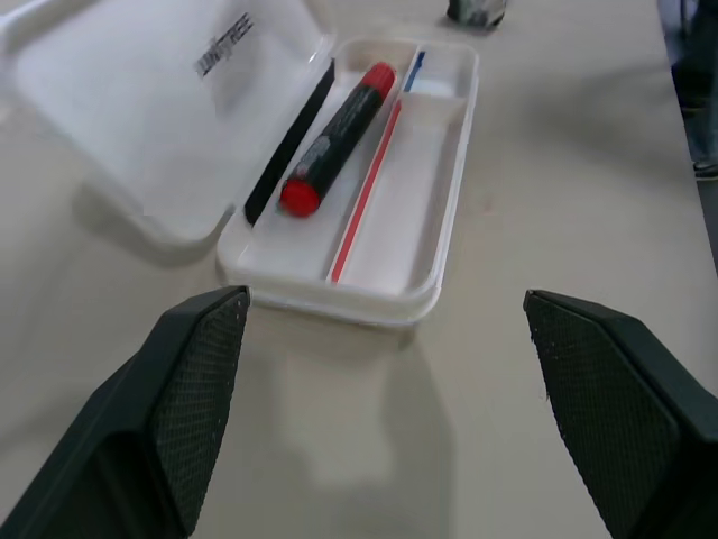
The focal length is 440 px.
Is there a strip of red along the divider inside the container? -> Yes, a red strip runs along part of the divider.
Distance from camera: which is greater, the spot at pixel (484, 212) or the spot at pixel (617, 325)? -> Probably the spot at pixel (484, 212).
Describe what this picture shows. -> Two dark gripper fingers reach over a pale tabletop toward an open white plastic case holding a black marker with red ends.
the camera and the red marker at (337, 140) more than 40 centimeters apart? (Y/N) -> N
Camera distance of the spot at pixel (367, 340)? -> Around 18.0 centimeters.
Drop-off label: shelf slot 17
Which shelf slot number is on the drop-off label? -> The label gives shelf slot 17.
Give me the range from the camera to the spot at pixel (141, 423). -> 5.7 centimeters, roughly.
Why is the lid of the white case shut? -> The lid of the white case isn't shut; it is open.
